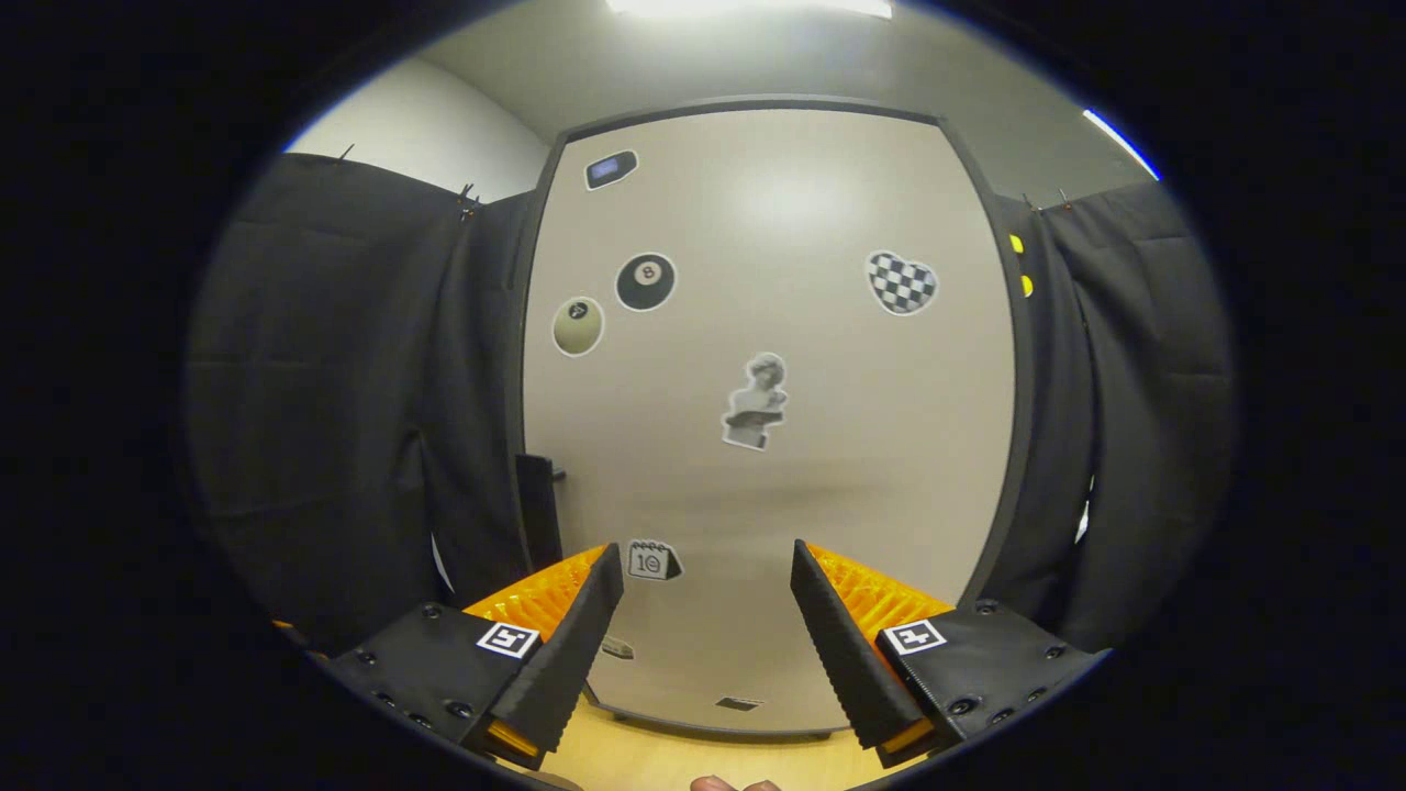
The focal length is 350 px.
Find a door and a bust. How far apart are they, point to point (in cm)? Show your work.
Door: at (835, 461), depth ≈ 20.5 cm
Bust: at (757, 402), depth ≈ 21.4 cm
Difference in the image plane ≈ 6.4 cm
Depth difference = 21.4 − 20.5 = 0.9 cm
Total distance = √(difference in the image plane² + depth difference²) = √(6.4² + 0.9²) = 6.5 cm
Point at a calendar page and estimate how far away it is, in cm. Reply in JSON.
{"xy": [651, 559], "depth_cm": 23.7}
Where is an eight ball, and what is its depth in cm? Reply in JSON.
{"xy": [645, 281], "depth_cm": 22.9}
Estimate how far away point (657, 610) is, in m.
0.242
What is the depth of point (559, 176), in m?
0.247
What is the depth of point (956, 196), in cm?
16.9
